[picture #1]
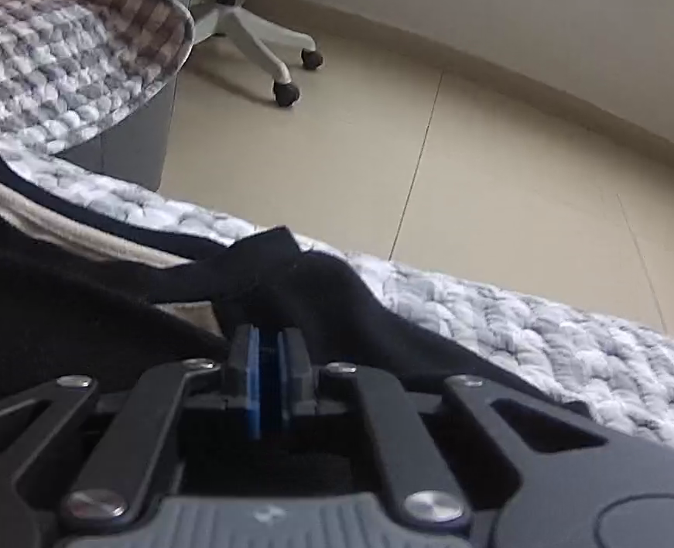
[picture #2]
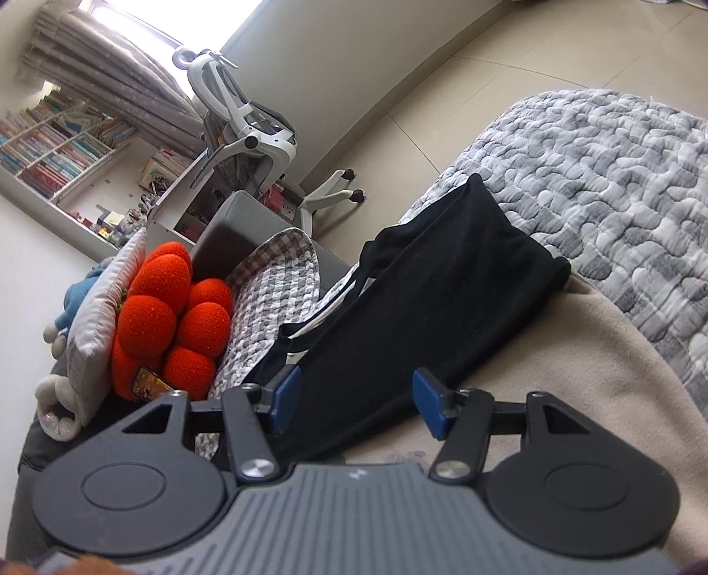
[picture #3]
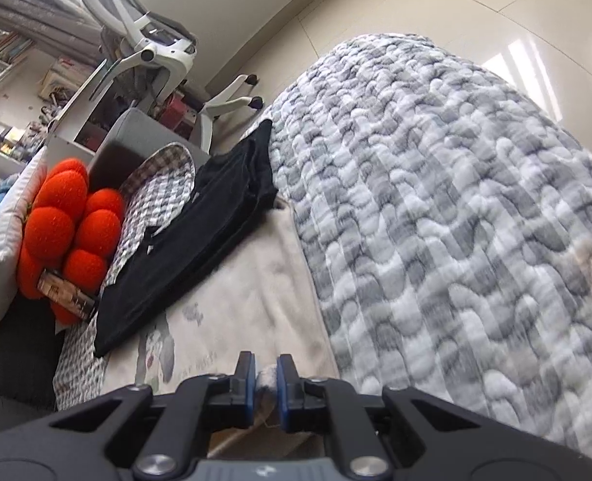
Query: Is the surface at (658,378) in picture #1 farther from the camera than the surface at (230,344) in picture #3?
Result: no
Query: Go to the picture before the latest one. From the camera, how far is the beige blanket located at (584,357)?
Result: about 0.14 metres
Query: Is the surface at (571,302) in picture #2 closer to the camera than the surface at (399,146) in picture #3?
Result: yes
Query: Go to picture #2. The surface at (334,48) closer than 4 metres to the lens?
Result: yes
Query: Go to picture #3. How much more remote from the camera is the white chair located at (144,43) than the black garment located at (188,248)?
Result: about 0.85 metres
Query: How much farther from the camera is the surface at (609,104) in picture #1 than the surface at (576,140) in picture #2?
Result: 1.70 metres
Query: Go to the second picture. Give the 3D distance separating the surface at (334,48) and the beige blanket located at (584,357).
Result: about 2.17 metres
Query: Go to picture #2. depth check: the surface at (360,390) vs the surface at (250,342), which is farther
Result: the surface at (250,342)
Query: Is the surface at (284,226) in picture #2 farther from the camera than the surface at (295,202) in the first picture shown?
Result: no
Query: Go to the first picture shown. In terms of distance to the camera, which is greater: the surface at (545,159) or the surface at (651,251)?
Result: the surface at (545,159)
